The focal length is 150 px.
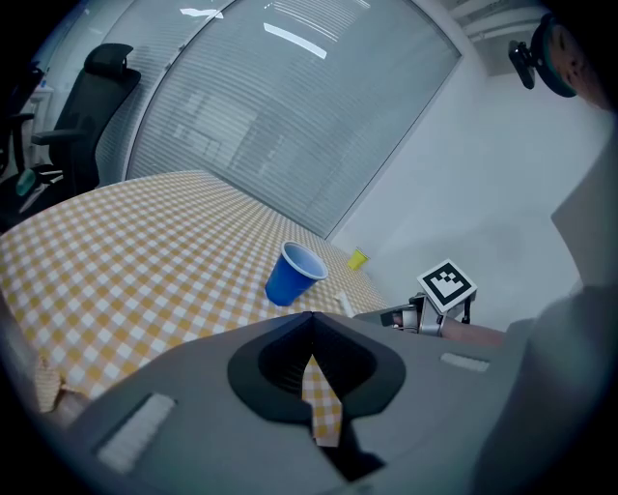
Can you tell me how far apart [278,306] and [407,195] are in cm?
74.3

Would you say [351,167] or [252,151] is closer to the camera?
[252,151]

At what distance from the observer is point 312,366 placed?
0.465 ft

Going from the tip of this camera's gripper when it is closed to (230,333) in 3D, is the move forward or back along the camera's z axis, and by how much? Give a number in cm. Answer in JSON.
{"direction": "back", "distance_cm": 4.3}

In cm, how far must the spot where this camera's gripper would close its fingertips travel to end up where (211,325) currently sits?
10.7

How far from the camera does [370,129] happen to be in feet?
1.594

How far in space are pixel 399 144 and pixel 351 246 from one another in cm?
52.8

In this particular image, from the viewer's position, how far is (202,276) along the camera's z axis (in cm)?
15.2

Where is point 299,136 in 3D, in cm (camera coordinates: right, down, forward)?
(-3.9, -41.3, 47.8)

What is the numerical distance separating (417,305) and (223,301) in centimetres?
24.8

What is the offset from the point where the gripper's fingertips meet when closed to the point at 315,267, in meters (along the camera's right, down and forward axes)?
(0.000, -0.020, 0.109)

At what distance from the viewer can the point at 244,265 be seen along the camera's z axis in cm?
21.7

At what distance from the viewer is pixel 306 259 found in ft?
0.733

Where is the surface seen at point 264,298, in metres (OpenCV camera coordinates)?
(-0.063, 0.073, 0.189)

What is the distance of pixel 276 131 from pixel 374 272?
0.777 m

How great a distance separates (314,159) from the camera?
1.723ft

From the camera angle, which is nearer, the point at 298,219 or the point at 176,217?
the point at 176,217

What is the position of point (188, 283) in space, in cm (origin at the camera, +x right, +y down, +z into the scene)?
(-13.5, 4.3, 13.2)

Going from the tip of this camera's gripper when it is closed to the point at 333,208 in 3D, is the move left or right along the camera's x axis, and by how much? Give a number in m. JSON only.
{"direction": "right", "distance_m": 0.096}

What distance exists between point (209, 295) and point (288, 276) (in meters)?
0.095

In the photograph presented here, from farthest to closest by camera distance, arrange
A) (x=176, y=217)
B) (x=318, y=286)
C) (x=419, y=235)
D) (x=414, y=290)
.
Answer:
(x=419, y=235), (x=414, y=290), (x=318, y=286), (x=176, y=217)

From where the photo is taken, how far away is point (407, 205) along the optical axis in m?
0.628

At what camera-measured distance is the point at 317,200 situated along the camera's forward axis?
0.604 meters

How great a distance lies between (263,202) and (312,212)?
213mm

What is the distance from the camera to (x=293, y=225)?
0.550 m

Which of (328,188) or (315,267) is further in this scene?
(328,188)

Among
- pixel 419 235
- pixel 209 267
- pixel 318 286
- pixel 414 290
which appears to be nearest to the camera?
pixel 209 267
